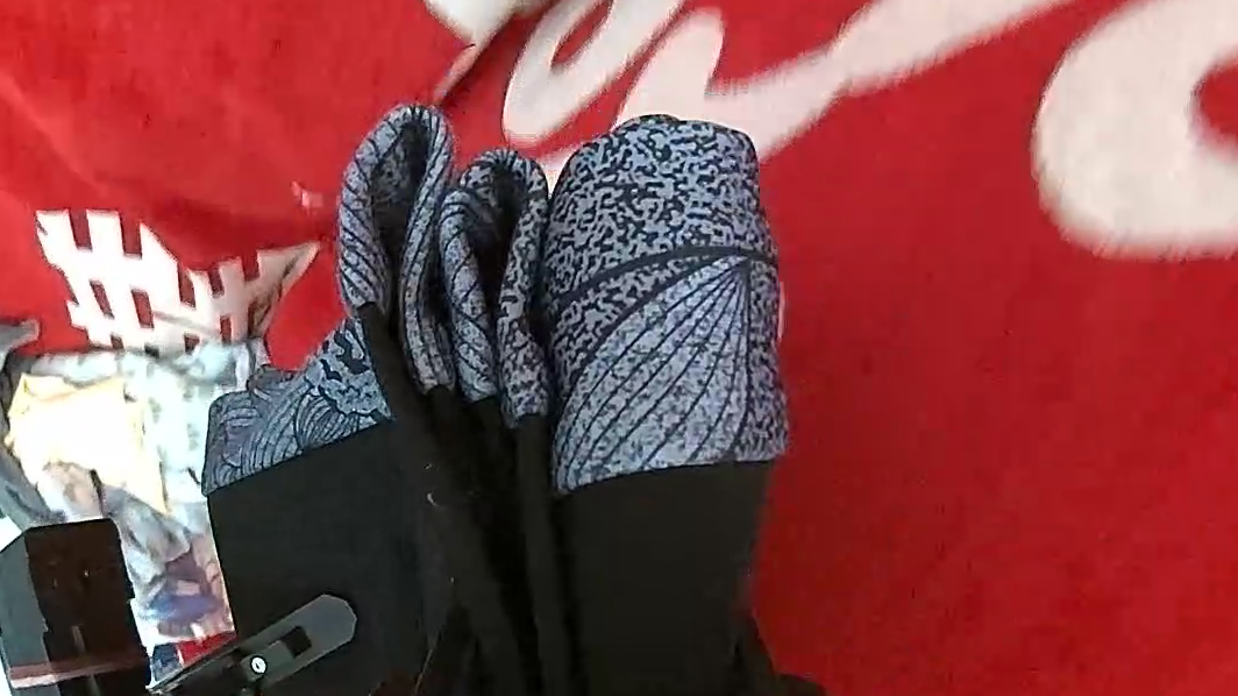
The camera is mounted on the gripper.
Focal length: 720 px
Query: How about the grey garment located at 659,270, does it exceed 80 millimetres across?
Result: no
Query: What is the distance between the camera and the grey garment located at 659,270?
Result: about 10.7 centimetres
